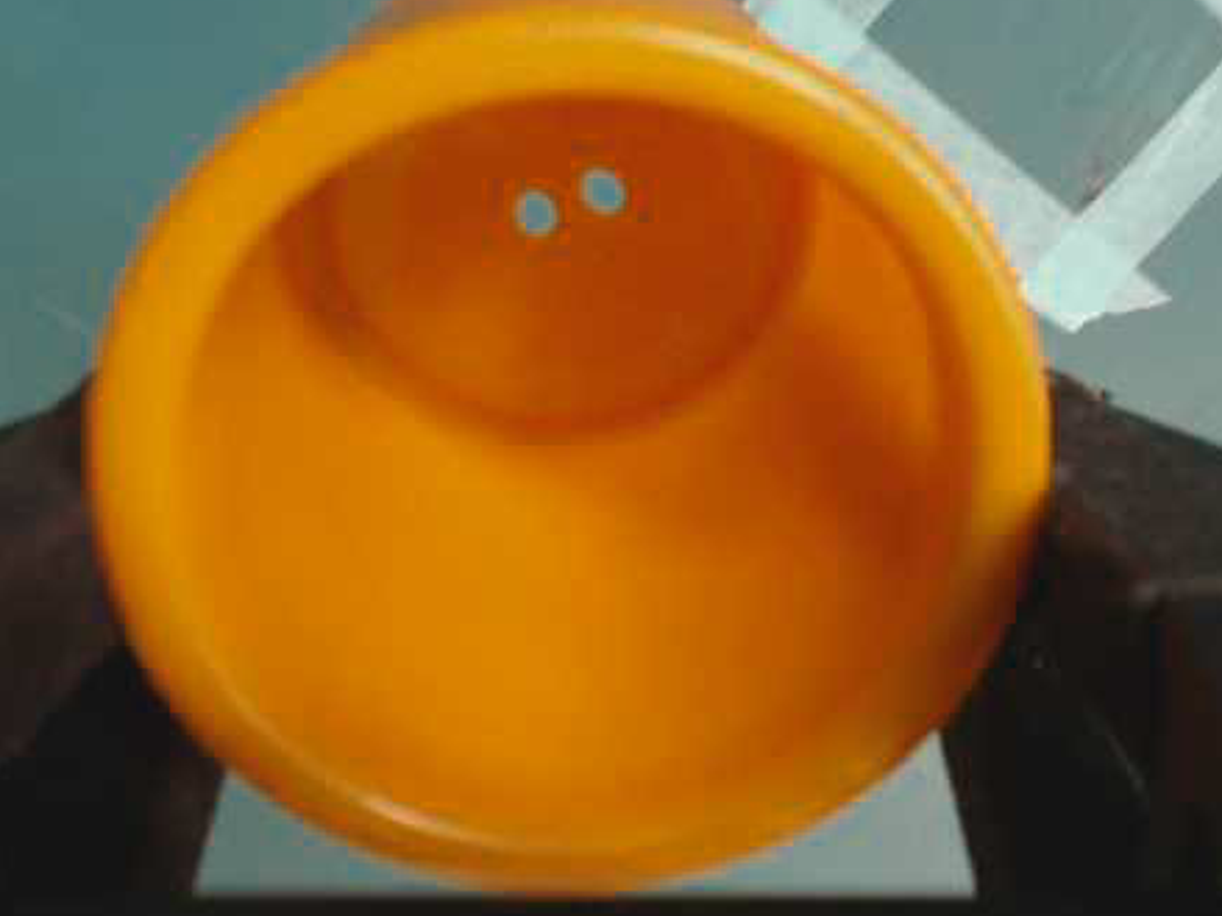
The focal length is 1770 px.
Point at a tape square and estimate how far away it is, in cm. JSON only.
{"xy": [1089, 34], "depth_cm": 24.9}
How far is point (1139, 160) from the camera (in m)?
0.25
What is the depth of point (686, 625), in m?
0.14
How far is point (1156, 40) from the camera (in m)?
0.25
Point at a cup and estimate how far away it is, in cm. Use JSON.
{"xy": [574, 483], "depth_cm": 15.6}
